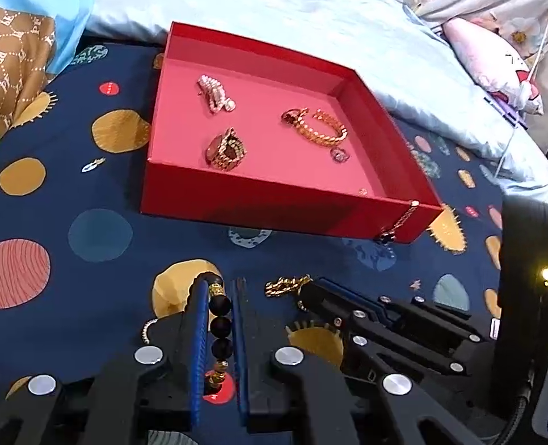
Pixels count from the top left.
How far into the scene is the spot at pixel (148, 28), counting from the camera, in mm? 336 mm
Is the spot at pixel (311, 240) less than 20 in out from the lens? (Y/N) Y
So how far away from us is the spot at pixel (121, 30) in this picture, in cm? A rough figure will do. 33 cm
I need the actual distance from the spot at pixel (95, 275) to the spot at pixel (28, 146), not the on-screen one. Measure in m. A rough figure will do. 0.13 m
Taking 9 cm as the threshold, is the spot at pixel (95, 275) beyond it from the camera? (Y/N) Y
